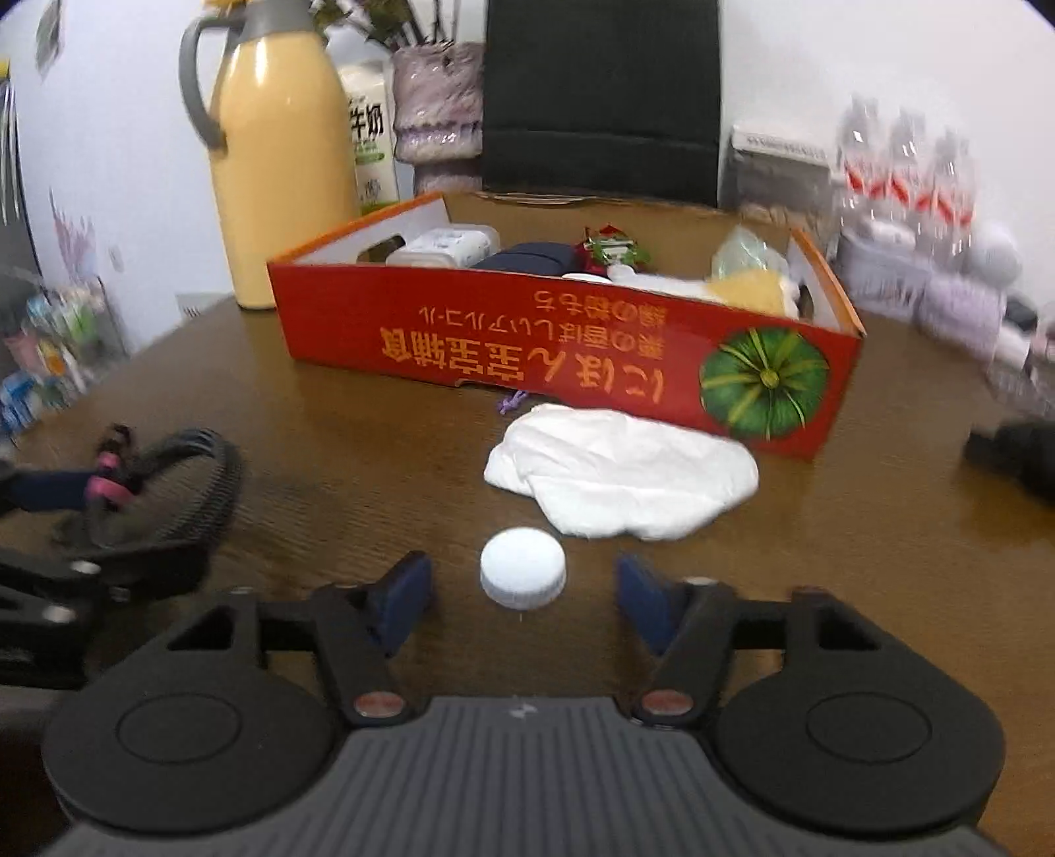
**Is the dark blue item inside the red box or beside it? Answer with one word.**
Inside

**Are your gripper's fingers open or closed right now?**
They are open

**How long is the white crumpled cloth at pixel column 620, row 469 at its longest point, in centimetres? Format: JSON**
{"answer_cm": 10.7}

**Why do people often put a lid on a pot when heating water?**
To make it boil faster

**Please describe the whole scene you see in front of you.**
A brown table holds a red cardboard box of assorted items, with its printed text upside down. A white crumpled cloth and a small white cap lie in front of it. Behind the box are a yellow jug with a grey handle, a vase, a milk carton and a tall black panel, with clear bottles off to the right.

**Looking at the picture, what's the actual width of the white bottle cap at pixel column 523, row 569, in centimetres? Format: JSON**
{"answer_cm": 2.9}

